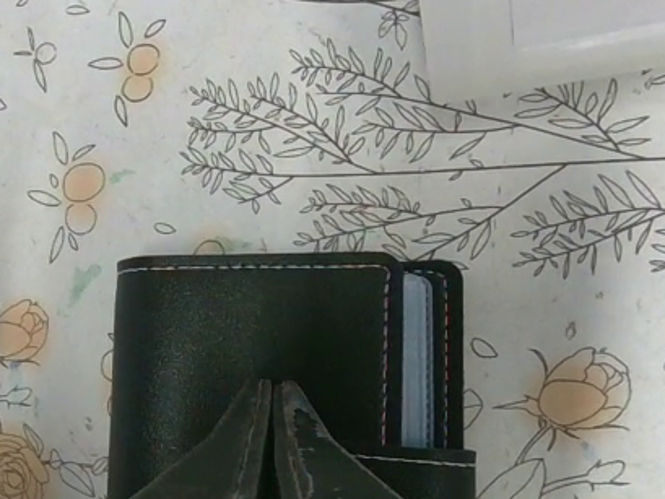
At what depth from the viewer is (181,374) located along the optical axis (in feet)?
0.50

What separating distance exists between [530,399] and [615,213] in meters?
0.04

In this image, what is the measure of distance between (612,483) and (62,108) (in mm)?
165

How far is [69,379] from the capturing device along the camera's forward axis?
17.5 centimetres

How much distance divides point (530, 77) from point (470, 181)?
1.29 inches

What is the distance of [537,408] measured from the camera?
0.494 ft

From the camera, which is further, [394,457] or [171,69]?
[171,69]

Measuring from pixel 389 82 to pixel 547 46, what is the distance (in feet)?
0.16

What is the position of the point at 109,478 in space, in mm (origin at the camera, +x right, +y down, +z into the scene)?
(-52, 53, 155)

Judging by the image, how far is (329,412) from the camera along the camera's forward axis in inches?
5.69

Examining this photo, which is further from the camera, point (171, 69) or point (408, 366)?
point (171, 69)

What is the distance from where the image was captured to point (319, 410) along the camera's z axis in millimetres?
145

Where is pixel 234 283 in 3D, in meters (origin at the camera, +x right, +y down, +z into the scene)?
(-0.022, 0.008, 0.155)

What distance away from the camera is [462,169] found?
0.541ft

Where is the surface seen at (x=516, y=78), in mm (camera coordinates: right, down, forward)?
(34, -31, 136)

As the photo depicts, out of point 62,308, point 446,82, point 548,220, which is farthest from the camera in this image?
point 62,308

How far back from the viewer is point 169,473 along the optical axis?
91 mm

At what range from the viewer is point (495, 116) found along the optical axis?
0.17 metres

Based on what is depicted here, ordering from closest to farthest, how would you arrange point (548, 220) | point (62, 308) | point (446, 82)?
point (446, 82) → point (548, 220) → point (62, 308)

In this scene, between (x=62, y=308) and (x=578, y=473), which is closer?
(x=578, y=473)

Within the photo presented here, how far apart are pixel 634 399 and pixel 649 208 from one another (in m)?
0.04

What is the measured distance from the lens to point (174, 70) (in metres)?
0.19

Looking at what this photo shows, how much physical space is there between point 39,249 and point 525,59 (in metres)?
0.13
